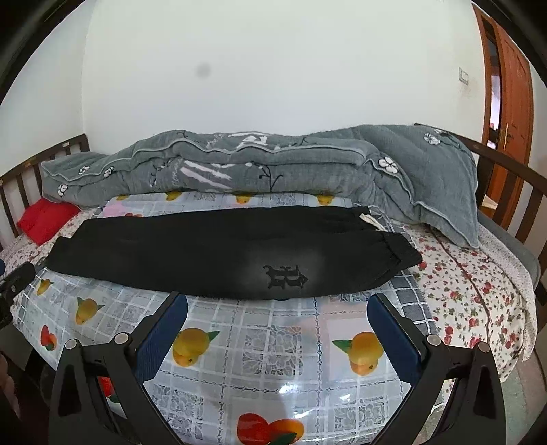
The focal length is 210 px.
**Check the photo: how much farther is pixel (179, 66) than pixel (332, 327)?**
Approximately 35.9 cm.

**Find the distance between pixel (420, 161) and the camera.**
Somewhere near 49.6 cm.

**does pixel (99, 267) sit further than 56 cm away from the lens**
no

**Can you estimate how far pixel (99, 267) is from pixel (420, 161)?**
Roughly 88.1 cm.

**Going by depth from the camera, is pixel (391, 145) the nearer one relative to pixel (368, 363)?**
no

